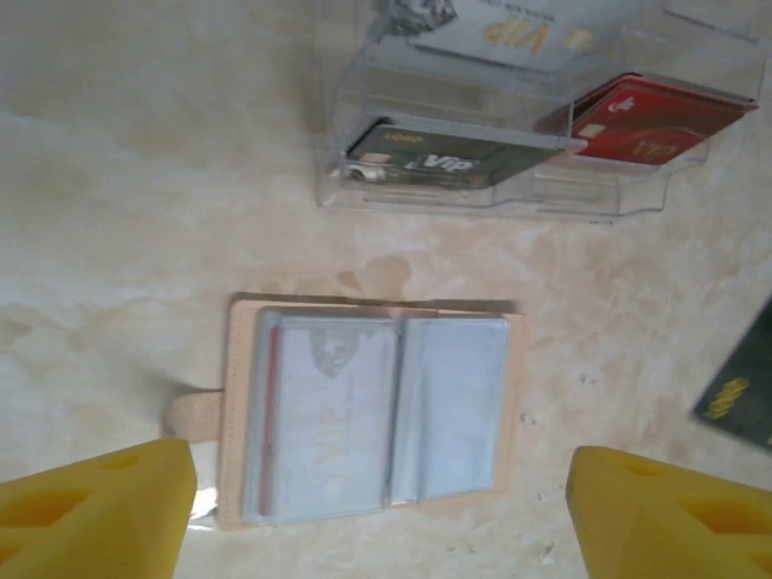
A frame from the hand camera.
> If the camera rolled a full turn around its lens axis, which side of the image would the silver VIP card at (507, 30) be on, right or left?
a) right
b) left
a
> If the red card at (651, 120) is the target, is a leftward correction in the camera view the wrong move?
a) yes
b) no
a
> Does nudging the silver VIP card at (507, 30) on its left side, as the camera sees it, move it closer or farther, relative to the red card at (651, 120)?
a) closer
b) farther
a
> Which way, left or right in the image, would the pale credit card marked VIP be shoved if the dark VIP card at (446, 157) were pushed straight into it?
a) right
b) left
b
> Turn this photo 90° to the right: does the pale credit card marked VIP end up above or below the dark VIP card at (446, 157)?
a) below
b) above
b
